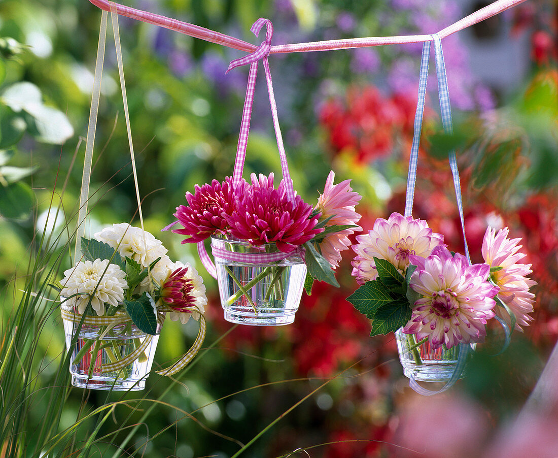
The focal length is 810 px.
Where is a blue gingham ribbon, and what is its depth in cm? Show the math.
Position in the image: (452, 167)
Opposite edges: (433, 36), (444, 388)
Apparent size = sqrt((444 - 433)^2 + (388 - 36)^2) = 352 px
Physical size ≈ 30.7 cm
Depth = focal length * physical size / apparent size = 810 * 30.7 / 352 = 70.6 cm
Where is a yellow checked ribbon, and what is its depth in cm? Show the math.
Position in the image: (143, 345)
Opposite edges: (62, 317), (197, 353)
Apparent size = sqrt((197 - 62)^2 + (353 - 317)^2) = 140 px
Physical size ≈ 12.1 cm
Depth = focal length * physical size / apparent size = 810 * 12.1 / 140 = 70.0 cm
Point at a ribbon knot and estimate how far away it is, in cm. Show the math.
Position in the image: (260, 49)
Opposite edges: (225, 73), (271, 21)
Apparent size = sqrt((271 - 225)^2 + (73 - 21)^2) = 69 px
Physical size ≈ 6.2 cm
Depth = focal length * physical size / apparent size = 810 * 6.2 / 69 = 72.8 cm
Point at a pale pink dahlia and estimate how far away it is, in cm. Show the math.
Position in the image: (509, 275)
Opposite edges: (495, 229), (524, 325)
Apparent size = sqrt((524 - 495)^2 + (325 - 229)^2) = 100 px
Physical size ≈ 8.1 cm
Depth = focal length * physical size / apparent size = 810 * 8.1 / 100 = 65.6 cm
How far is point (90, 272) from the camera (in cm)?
67.7
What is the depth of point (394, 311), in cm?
64.7
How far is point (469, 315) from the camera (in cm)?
61.3
